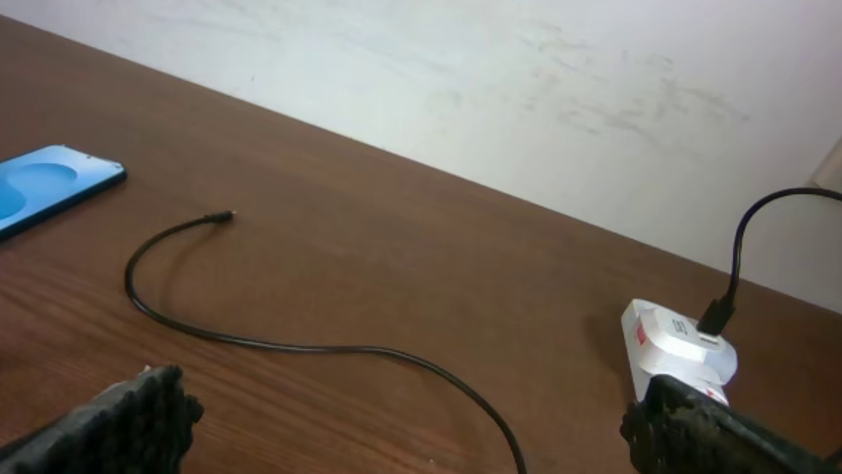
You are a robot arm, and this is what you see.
Sliding the phone at pixel (x=27, y=189) away from the white adapter at pixel (x=671, y=351)? Push it left or right, as the camera sees it? left
Which side edge of the image is the phone at pixel (x=27, y=189) not close to, left or right? right
Are both of these false from the camera's view: 'the white adapter at pixel (x=671, y=351) is right of the gripper' and 'the gripper is left of the white adapter at pixel (x=671, y=351)'? no
